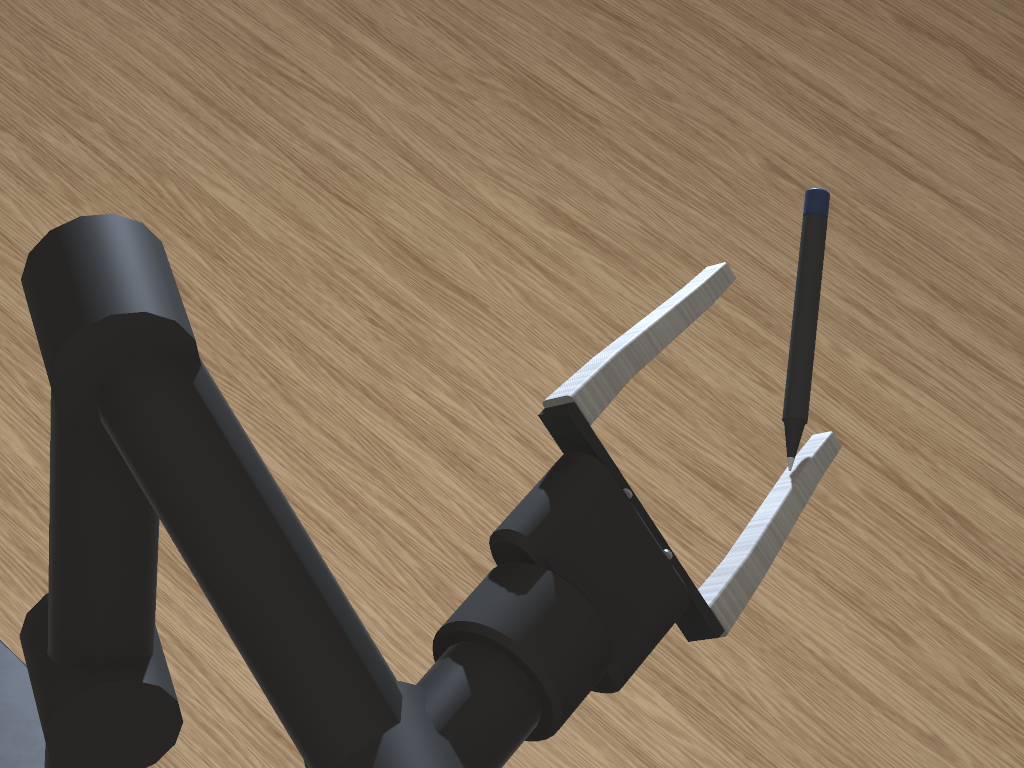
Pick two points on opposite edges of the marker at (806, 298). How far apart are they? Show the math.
Physical span ~ 13.8 cm
Edges: (789, 470), (818, 188)
Apparent span = sqrt((818 - 789)**2 + (470 - 188)**2) = 283 px
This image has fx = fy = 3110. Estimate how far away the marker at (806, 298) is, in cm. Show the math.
Depth = focal length * physical span / apparent span = 3110 * 13.8 / 283 = 151.7 cm
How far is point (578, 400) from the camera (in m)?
1.34
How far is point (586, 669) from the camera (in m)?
1.30
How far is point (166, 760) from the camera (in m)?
2.87
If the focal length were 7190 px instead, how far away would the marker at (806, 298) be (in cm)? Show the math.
Depth = focal length * physical span / apparent span = 7190 * 13.8 / 283 = 350.6 cm
